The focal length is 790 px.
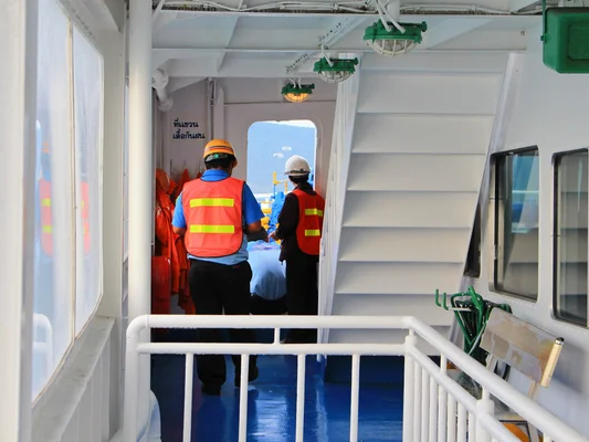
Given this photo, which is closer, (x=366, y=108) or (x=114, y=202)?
(x=114, y=202)

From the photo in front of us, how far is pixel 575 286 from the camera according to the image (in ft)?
16.1

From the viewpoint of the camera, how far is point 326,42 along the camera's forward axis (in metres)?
5.51

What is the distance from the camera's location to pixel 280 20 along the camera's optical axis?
18.7ft

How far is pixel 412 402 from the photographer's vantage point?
11.2 feet

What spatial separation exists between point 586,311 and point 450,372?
1.35m

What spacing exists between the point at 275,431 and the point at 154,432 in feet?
5.96

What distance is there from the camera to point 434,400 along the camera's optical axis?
2974 millimetres

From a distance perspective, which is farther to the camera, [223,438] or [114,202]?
[223,438]

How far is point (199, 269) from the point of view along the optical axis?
6.34 m

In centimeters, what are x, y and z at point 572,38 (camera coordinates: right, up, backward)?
(121, 80, -343)

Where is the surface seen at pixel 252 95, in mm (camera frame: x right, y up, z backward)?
(-549, 1640, -10300)

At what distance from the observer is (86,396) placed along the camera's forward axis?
8.95 ft

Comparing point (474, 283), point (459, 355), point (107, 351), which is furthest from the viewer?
point (474, 283)

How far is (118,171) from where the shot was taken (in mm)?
3783

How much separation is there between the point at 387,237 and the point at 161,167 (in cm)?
434

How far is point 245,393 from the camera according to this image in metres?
3.41

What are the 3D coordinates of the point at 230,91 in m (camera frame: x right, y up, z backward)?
(-0.84, 1.70, -10.29)

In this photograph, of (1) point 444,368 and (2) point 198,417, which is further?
(2) point 198,417

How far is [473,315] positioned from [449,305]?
0.75 meters

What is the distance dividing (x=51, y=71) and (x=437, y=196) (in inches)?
176

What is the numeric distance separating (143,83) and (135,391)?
1448 mm

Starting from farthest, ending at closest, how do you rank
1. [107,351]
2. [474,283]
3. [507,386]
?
[474,283], [107,351], [507,386]
